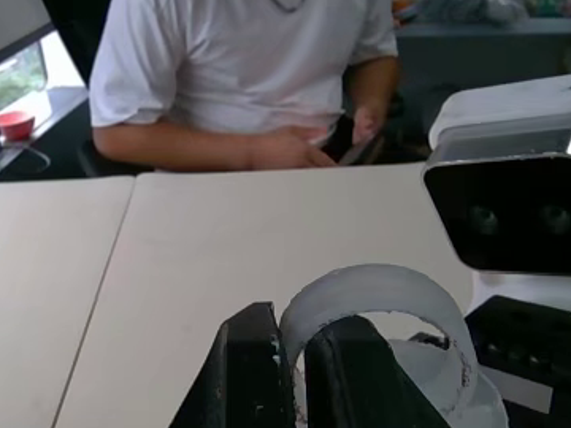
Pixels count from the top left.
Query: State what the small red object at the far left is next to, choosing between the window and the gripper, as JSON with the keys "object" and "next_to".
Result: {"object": "small red object", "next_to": "window"}
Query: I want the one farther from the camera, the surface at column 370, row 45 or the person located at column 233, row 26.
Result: the surface at column 370, row 45
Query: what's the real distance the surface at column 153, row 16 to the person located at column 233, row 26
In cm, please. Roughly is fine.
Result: 13 centimeters
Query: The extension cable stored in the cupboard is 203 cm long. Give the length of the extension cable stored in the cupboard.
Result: 203 cm
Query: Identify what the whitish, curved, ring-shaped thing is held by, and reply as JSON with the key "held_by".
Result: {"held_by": "black gripper fingers"}
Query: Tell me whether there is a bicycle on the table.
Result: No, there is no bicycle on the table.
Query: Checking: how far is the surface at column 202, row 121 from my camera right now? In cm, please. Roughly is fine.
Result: 104 centimeters
